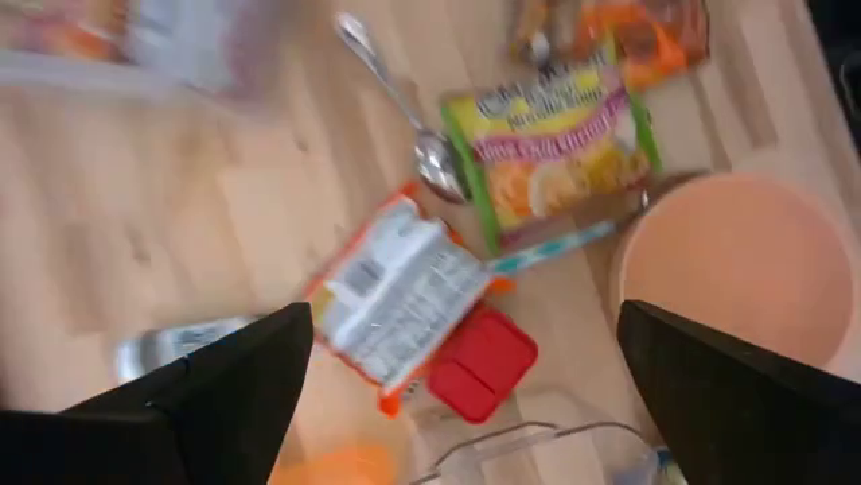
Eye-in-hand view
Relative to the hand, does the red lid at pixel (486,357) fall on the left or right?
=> Right, that's it.
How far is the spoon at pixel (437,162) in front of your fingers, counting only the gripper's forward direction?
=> Still 0.249m.
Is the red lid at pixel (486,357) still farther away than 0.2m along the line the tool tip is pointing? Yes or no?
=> No.
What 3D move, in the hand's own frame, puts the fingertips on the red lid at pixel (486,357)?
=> Shift 0.023m to the right, 0.103m down and 0.136m forward.
